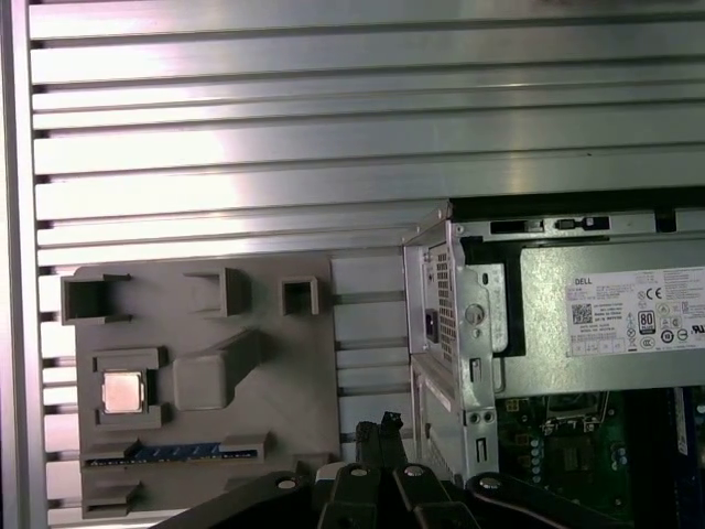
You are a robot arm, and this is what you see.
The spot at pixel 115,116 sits 15.1 inches from the camera.
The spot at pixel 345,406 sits 14.8 inches from the camera.
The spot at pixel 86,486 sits 14.3 inches from the camera.
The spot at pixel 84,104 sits 15.1 inches from the camera.
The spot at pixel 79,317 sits 13.4 inches from the camera.
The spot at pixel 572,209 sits 8.4 inches from the camera.
